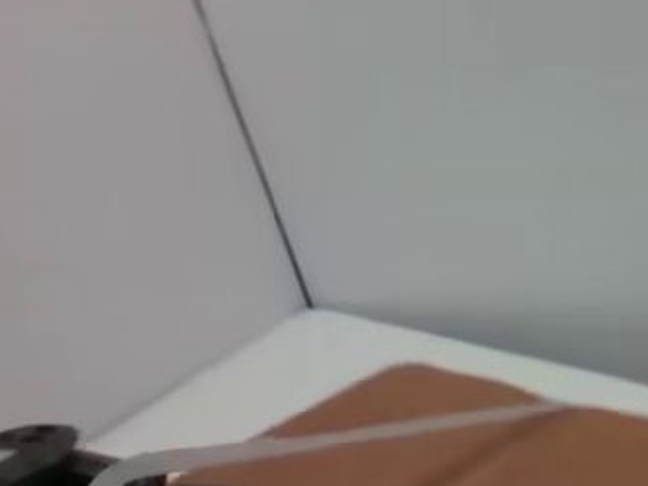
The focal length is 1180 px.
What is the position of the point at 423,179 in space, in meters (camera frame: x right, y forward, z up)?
(0.070, 0.835, 0.045)

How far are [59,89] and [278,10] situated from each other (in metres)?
0.168

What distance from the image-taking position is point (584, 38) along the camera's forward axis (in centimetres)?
66.0

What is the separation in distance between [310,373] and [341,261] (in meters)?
0.110

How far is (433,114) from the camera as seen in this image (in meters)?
0.792

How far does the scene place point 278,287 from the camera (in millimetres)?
1008

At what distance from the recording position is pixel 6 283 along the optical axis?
864mm

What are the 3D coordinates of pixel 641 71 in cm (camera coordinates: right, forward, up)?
(17.5, 64.2, 9.5)

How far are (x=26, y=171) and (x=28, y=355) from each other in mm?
132

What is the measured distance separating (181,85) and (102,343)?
0.678ft

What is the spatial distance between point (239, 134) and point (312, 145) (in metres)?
0.080

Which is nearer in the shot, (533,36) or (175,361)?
(533,36)

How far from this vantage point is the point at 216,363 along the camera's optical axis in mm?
976

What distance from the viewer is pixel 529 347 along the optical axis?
83.1cm

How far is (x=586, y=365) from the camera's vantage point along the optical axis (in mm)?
793

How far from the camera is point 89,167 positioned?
0.895 metres

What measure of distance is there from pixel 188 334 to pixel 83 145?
0.574 ft

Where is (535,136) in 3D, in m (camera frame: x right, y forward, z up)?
(0.131, 0.727, 0.066)

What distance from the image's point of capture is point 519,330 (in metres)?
0.829
